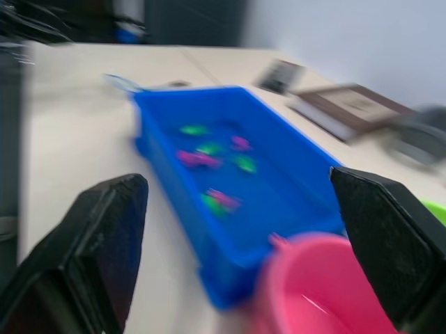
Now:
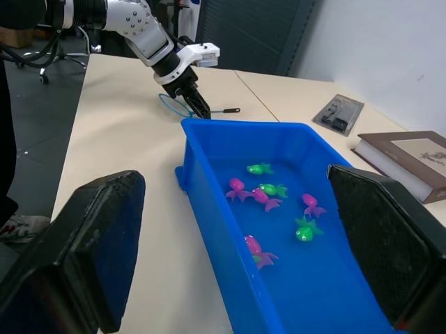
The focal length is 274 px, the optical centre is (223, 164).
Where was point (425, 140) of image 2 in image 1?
[351, 92]
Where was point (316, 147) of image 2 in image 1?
[251, 105]
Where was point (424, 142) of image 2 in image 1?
[349, 94]
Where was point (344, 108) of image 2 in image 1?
[283, 71]
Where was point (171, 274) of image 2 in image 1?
hidden
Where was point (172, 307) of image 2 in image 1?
hidden
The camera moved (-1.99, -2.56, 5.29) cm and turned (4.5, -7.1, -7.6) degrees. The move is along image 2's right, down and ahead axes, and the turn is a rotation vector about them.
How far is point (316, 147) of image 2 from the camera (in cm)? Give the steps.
Match in image 1: (251, 105)
Lens distortion: small
Corrected for the turn = (251, 105) rotated by (-4.5, 7.1, 7.6) degrees = (292, 133)
Shift in x = 292 - 316 = -24 px
Pixels from centre = 292 - 223 = 69 px
Depth = (focal length * move right - pixels from centre * move ahead) / shift = (274 * (-1.99) - 69 * 5.29) / (-24) = (-545.26 - 365.01) / (-24) = -910.27 / (-24) = 37.9 cm
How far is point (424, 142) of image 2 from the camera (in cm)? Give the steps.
Match in image 1: (349, 94)
Lens distortion: small
Corrected for the turn = (349, 94) rotated by (-4.5, 7.1, 7.6) degrees = (398, 133)
Shift in x = 398 - 424 = -26 px
Pixels from centre = 398 - 223 = 175 px
Depth = (focal length * move right - pixels from centre * move ahead) / shift = (274 * (-1.99) - 175 * 5.29) / (-26) = (-545.26 - 925.75) / (-26) = -1471.01 / (-26) = 56.6 cm
